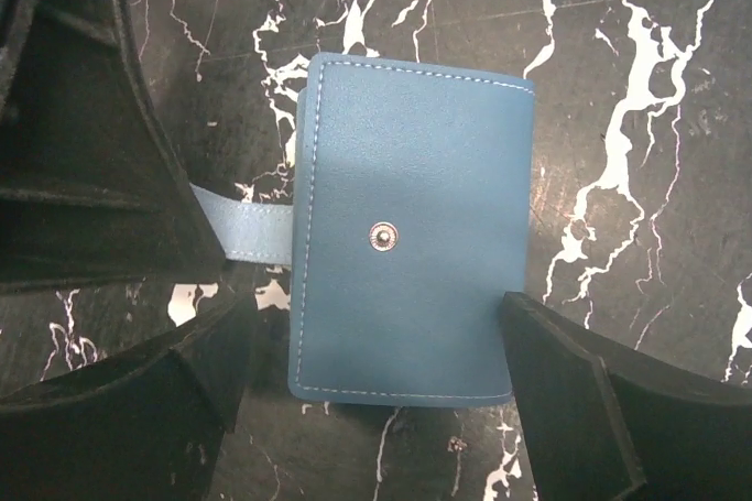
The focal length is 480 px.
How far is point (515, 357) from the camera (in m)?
0.13
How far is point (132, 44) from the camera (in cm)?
10.8
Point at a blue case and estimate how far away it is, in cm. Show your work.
Pixel: (413, 132)
Opposite edges: (402, 406), (418, 64)
Size in the image = sqrt((418 - 402)**2 + (406 - 64)**2) = 342 px
True size ~ 10.4 cm
Distance from the camera = focal length * true size / size in the image = 480 * 10.4 / 342 = 14.6 cm
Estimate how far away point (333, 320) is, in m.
0.14
